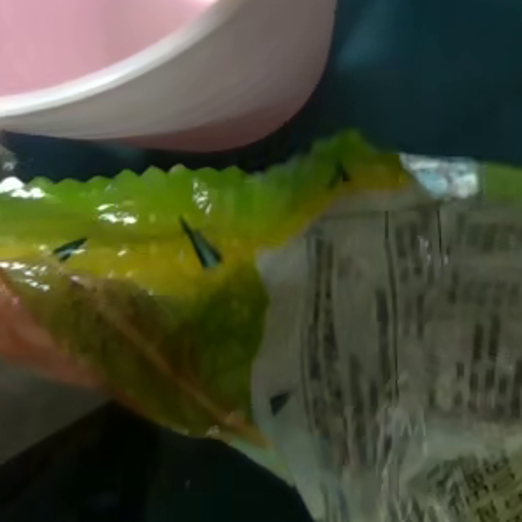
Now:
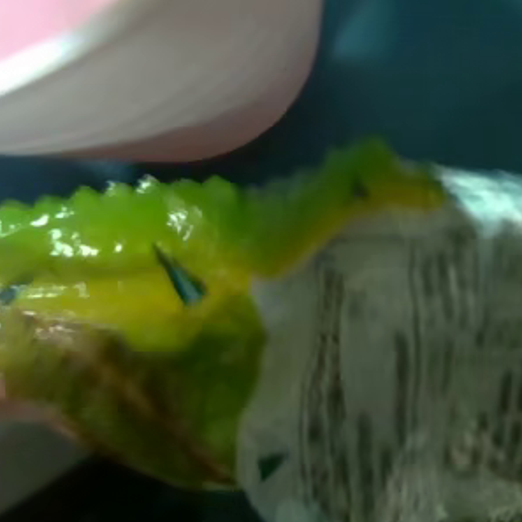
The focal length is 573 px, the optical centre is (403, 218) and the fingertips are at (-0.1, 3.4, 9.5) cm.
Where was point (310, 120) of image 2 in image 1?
[322, 115]
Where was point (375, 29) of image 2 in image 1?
[381, 31]
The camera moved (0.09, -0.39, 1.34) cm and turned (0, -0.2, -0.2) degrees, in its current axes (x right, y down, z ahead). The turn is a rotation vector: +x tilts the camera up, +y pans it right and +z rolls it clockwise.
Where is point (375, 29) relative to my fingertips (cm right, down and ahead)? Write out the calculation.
Same point in image 1: (381, 31)
Lens distortion: small
Corrected for the turn = (381, 31) rotated by (0, 0.2, 0.2) degrees = (384, 31)
Shift in x = 384 − 375 = 9 px, too small to triangulate
Estimated depth ≈ 12.9 cm
Right of the camera = (x − centre x) × depth ÷ focal length = (375 − 403) × 12.9 ÷ 573 = -0.6 cm
Down from the camera = (y − centre y) × depth ÷ focal length = (29 − 218) × 12.9 ÷ 573 = -4.3 cm
From the fingertips = (right, down, depth) − fingertips = (-0.6, -4.3, 12.9) − (-0.1, 3.4, 9.5) = (-0.5, -7.7, 3.4) cm
Between the fingers? no
